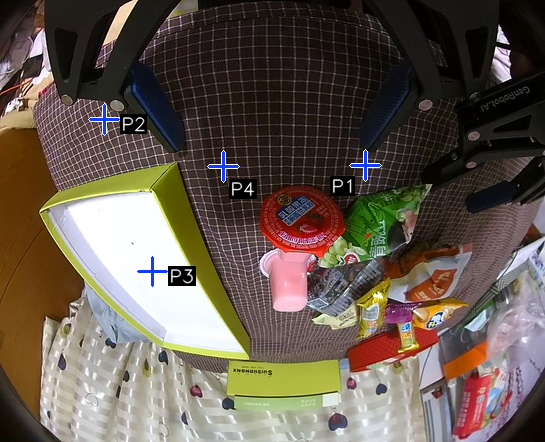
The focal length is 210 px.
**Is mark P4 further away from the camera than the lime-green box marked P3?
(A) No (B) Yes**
A

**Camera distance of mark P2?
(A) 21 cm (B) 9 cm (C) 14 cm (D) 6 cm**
B

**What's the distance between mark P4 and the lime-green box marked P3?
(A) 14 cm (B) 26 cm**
A

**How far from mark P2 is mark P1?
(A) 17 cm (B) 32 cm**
A

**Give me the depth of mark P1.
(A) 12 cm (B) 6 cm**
A

